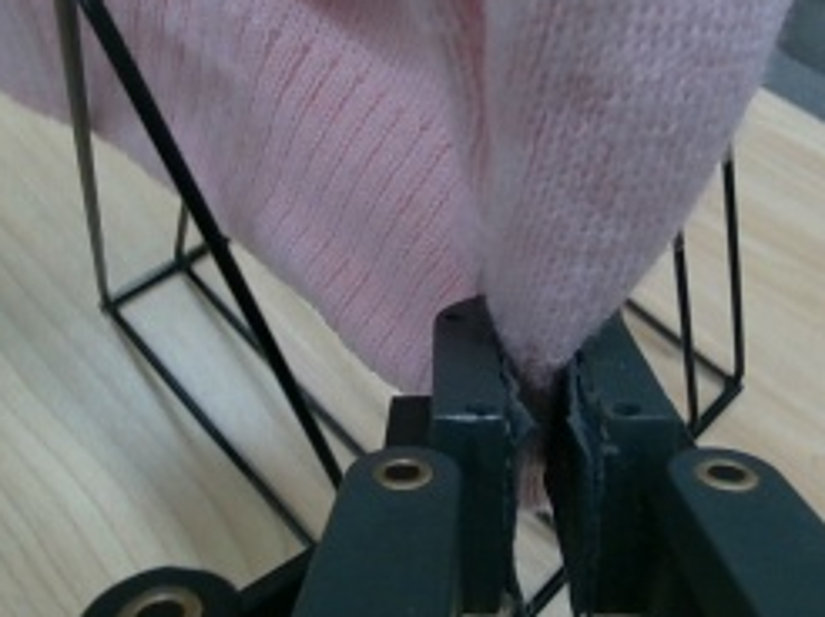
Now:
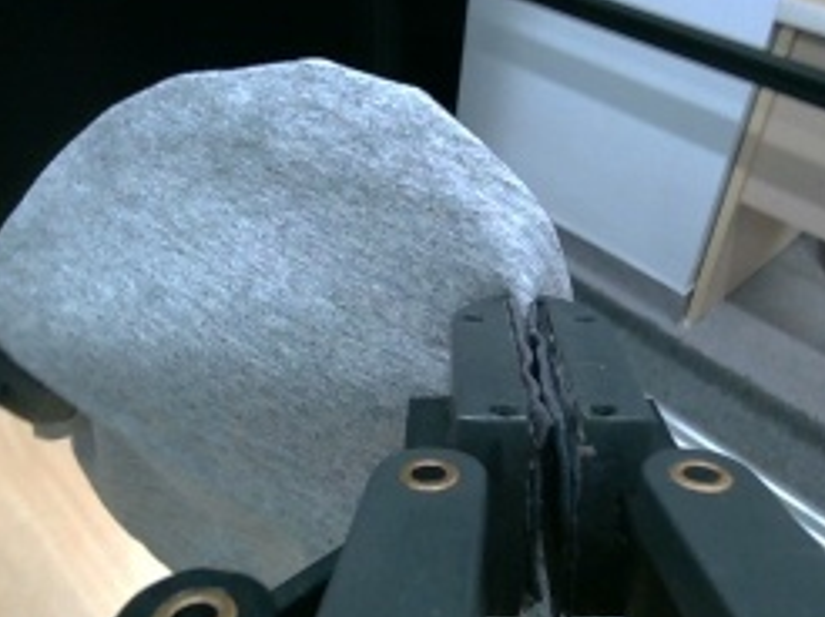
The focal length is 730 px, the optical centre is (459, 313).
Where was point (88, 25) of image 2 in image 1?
out of view
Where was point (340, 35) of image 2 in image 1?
out of view
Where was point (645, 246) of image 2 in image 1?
out of view
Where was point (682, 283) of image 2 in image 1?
hidden
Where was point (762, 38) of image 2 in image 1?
out of view
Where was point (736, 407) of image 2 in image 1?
hidden
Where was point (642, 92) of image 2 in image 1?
out of view
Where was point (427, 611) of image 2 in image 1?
on the gripper
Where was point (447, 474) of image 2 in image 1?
on the gripper
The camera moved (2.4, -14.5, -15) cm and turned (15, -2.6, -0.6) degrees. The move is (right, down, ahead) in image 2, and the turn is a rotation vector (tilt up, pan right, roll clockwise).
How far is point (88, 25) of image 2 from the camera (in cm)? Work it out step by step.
Match in image 1: out of view, so can't triangulate
Depth by eye ~ 118.6 cm
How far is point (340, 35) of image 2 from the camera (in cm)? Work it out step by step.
Match in image 1: out of view, so can't triangulate
Depth by eye ~ 157.3 cm
